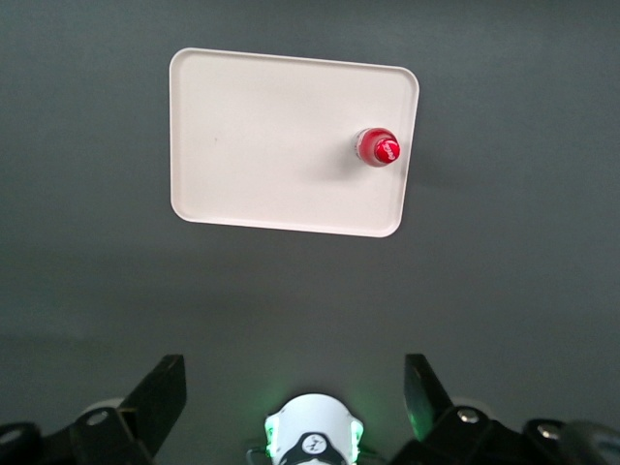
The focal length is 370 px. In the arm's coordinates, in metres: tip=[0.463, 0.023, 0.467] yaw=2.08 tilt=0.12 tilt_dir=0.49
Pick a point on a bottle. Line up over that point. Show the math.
Bottle: pixel (378, 147)
Where the gripper would land: (309, 195)
Offset right in the picture ≈ 0.088 m
Offset up in the picture ≈ 0.078 m
Picture right, in the arm's axes = (cos(yaw), sin(yaw)) = (cos(2.08), sin(2.08)) = (-0.487, 0.873)
Picture up, in the arm's axes = (-sin(yaw), cos(yaw)) = (-0.873, -0.487)
Move = offset right × picture right + offset up × picture up = 0.088 × (-0.487, 0.873) + 0.078 × (-0.873, -0.487) = (-0.111, 0.039) m
Goal = tip + move = (0.463, 0.023) + (-0.111, 0.039) = (0.352, 0.062) m
Length of the move = √((-0.111)² + 0.039²) = 0.118 m
Already lined up (within 0.02 m)? 0.118 ≥ 0.02, so no
